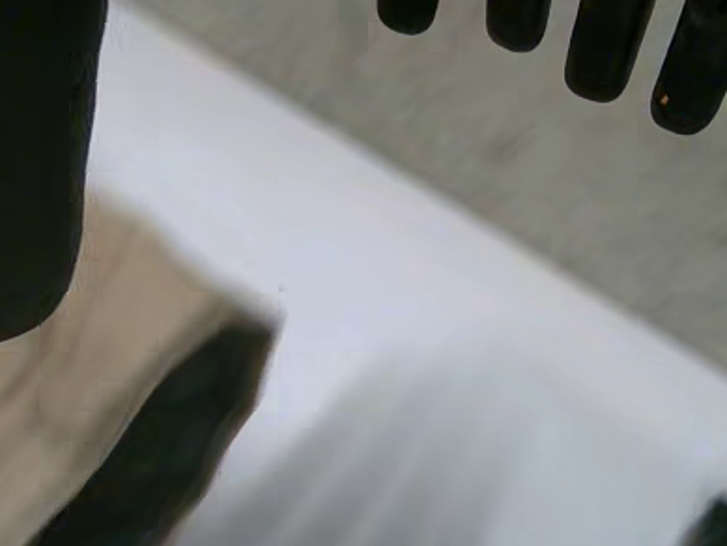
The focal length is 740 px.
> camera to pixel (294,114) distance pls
28.1in
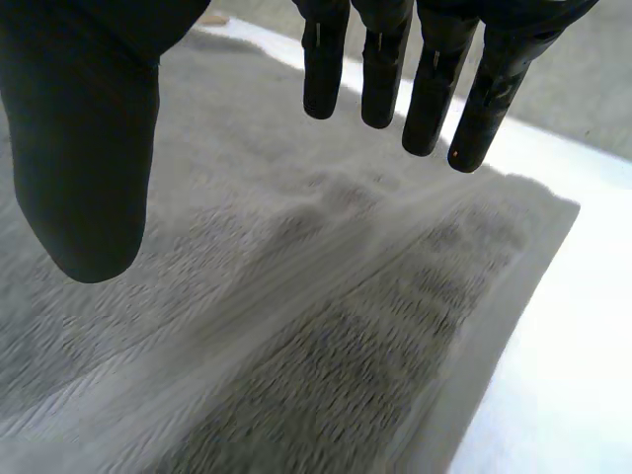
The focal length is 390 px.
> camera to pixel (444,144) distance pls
16.2in
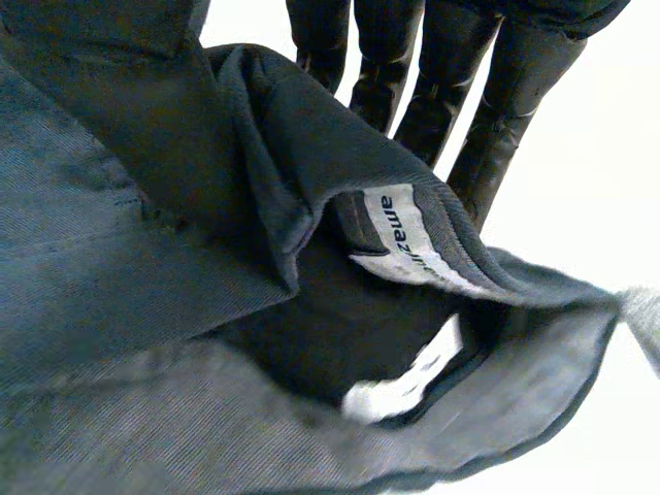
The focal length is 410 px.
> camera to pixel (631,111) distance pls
19.6in
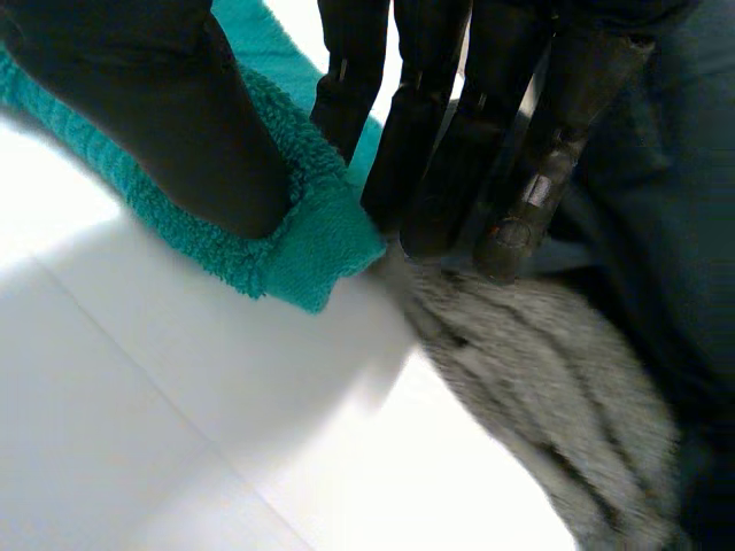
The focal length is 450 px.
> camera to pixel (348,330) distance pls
6.6in
